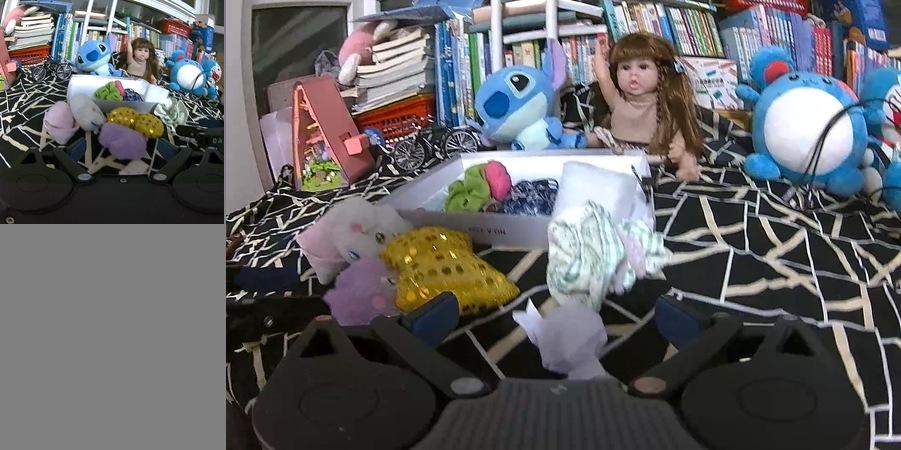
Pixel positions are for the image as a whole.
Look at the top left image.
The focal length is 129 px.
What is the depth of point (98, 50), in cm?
43.8
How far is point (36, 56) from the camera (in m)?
0.421
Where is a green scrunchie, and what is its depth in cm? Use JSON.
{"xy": [106, 93], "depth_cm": 31.7}
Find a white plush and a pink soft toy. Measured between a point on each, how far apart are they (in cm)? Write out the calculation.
White plush: pixel (87, 112), depth ≈ 20.2 cm
Pink soft toy: pixel (60, 120), depth ≈ 18.4 cm
Offset in the image plane ≈ 4.4 cm
Depth offset = 20.2 - 18.4 = 1.8 cm
Total distance = sqrt(offset in the image plane^2 + depth offset^2) = sqrt(4.4^2 + 1.8^2) = 4.8 cm
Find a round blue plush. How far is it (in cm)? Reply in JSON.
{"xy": [187, 75], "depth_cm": 56.3}
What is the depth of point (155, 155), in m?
0.208
